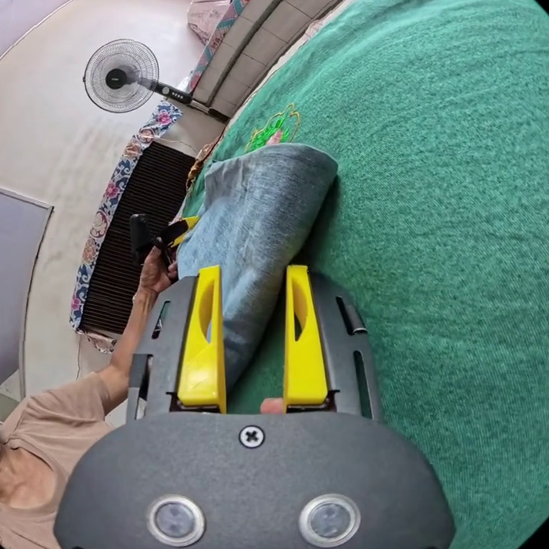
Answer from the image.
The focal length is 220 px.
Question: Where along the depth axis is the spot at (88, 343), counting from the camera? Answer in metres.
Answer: 1.194 metres.

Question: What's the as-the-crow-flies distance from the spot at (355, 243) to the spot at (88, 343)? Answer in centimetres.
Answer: 185.4 centimetres.

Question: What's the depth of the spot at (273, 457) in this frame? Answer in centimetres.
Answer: 4.0 centimetres.

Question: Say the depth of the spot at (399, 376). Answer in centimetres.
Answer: 9.6 centimetres.

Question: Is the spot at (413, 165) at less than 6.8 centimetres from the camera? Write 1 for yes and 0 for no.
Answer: 0

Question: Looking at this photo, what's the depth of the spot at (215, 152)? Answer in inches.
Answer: 31.5 inches.

